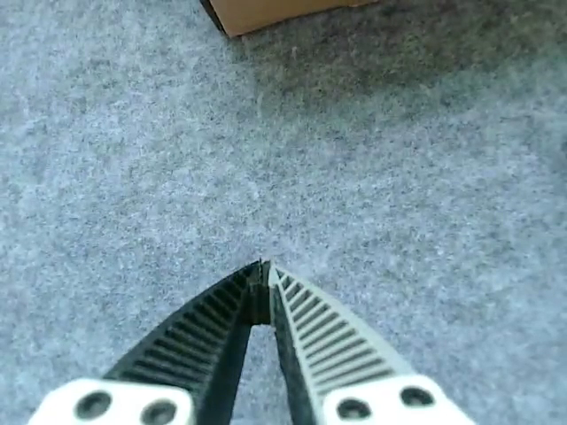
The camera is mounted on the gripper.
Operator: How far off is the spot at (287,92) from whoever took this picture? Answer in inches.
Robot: About 5.9 inches
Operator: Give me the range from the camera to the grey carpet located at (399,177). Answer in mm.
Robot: About 140 millimeters
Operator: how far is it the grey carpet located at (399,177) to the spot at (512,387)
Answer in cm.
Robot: About 7.6 centimeters
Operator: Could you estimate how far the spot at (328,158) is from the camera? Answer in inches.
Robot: About 5.7 inches
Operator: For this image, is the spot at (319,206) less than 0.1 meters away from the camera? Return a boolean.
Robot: False
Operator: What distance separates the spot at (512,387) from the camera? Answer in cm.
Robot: About 12.6 centimeters
